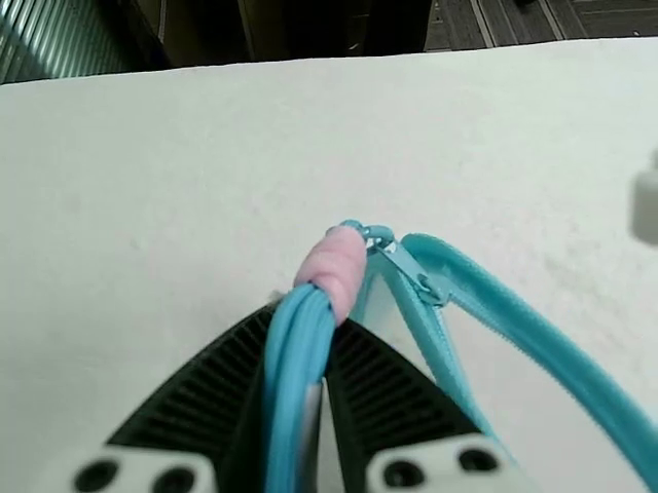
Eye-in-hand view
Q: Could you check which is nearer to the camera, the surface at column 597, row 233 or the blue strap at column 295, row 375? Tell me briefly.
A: The blue strap at column 295, row 375 is in front.
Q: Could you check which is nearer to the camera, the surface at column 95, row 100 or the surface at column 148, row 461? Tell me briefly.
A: The surface at column 148, row 461 is in front.
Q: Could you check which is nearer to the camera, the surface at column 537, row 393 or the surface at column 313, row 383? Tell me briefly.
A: The surface at column 313, row 383 is in front.
